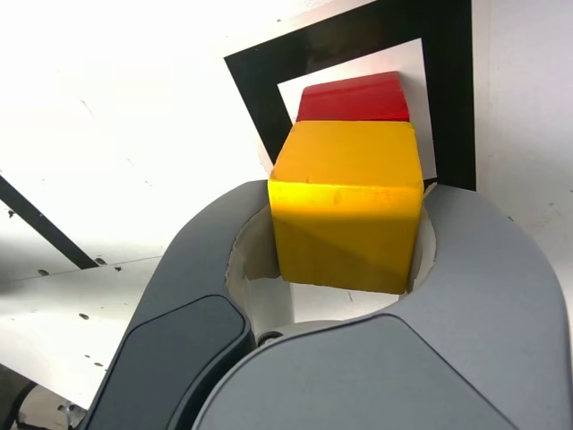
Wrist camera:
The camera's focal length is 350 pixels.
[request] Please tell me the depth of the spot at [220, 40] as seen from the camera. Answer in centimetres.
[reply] 14.6 cm.
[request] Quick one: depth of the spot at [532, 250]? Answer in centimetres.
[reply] 7.2 cm.
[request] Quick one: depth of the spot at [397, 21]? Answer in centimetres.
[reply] 13.3 cm.
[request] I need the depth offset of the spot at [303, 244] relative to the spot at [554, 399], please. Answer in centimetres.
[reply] 4.9 cm.
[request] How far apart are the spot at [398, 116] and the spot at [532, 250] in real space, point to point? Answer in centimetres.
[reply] 6.0 cm.
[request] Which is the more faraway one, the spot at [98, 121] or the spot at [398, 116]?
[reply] The spot at [98, 121].
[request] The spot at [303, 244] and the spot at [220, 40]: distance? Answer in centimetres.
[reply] 10.0 cm.
